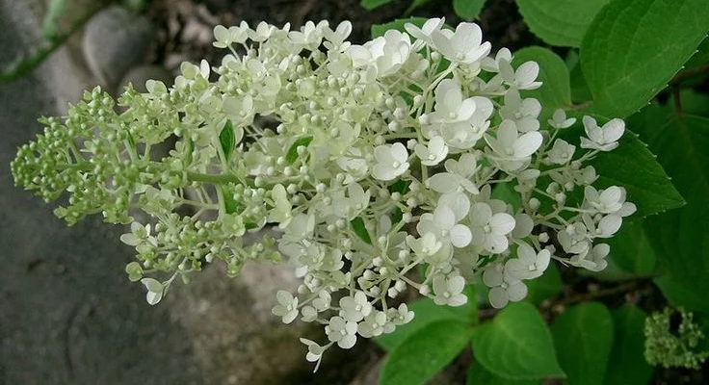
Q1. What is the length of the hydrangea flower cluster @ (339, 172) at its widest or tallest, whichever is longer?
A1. 231 millimetres.

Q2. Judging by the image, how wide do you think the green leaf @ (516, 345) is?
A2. 48 millimetres.

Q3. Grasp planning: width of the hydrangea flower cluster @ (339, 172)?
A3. 129 millimetres.

